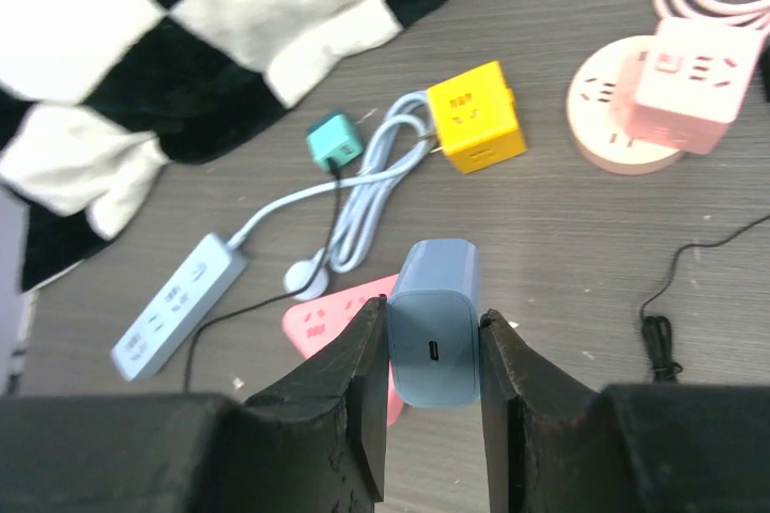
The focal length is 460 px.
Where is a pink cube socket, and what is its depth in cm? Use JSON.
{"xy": [681, 102], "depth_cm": 27.7}
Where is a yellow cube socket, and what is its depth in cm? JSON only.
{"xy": [471, 100], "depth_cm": 34.9}
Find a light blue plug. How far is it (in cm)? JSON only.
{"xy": [332, 138], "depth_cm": 41.5}
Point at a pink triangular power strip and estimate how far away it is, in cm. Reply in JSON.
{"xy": [316, 320], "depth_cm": 40.0}
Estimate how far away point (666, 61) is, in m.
0.281
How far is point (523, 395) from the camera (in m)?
0.080
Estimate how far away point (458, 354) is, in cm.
13.7
